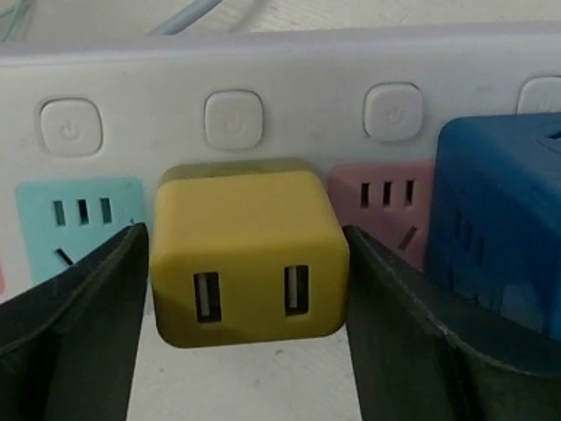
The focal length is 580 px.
Camera distance of point (x=270, y=89)? Give it in mm. 142 mm.
Could you estimate how far point (x=22, y=290) is from the camera? Give it in mm. 158 mm.
which of point (x=319, y=324) and point (x=430, y=193) does the camera see from farther away Point (x=430, y=193).
Find out if point (x=413, y=414) is farther than 200 mm from the camera
Write 1 for yes and 0 for no. 0
Distance from camera to point (x=541, y=353): does it exceed 90 mm? Write 1 for yes and 0 for no. 0
